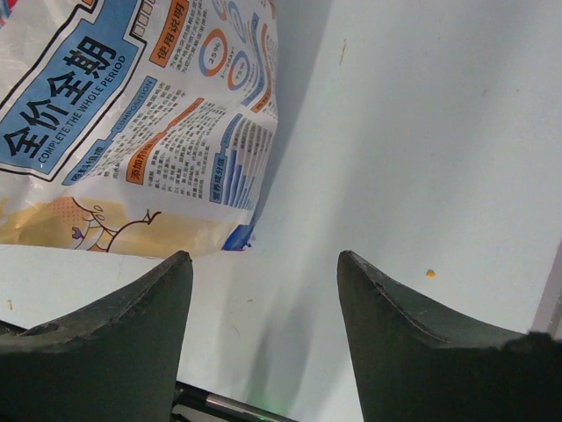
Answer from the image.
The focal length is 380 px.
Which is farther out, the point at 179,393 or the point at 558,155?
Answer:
point at 179,393
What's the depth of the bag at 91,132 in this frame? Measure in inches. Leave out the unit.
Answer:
6.9
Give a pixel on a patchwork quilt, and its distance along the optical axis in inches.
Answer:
Not in the image.
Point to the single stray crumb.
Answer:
430,273
